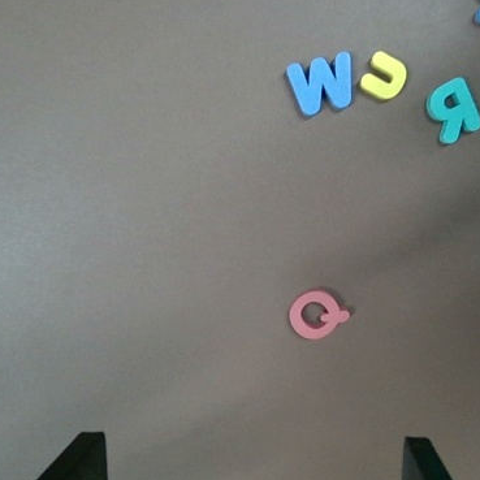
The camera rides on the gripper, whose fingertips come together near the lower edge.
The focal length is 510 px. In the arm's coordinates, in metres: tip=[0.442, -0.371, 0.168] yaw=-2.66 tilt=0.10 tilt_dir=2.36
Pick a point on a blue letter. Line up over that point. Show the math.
Blue letter: at (307, 83)
Where the gripper would land: (264, 317)
Offset right in the picture ≈ 0.030 m
Offset up in the picture ≈ 0.147 m
Picture right, in the arm's axes = (cos(yaw), sin(yaw)) = (cos(-2.66), sin(-2.66)) = (-0.886, -0.463)
Picture up, in the arm's axes = (-sin(yaw), cos(yaw)) = (0.463, -0.886)
Move = offset right · picture right + offset up · picture up = 0.030 · (-0.886, -0.463) + 0.147 · (0.463, -0.886) = (0.041, -0.144) m
Goal = tip + move = (0.442, -0.371) + (0.041, -0.144) = (0.483, -0.515) m
Length of the move = √(0.041² + (-0.144)²) = 0.150 m
Lined up already (within 0.02 m)? 0.150 ≥ 0.02, so no
